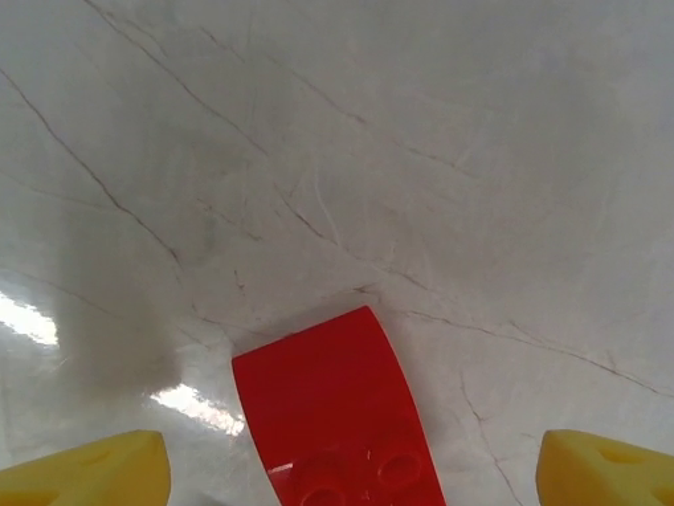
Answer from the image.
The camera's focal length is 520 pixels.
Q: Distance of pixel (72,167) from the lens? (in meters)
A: It's 0.093 meters away.
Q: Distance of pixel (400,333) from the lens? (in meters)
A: It's 0.117 meters away.
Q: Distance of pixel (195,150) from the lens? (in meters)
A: It's 0.097 meters away.
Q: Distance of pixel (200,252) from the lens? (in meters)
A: It's 0.102 meters away.
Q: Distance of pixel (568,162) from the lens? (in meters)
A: It's 0.116 meters away.
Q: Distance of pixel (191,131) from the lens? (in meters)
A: It's 0.096 meters away.
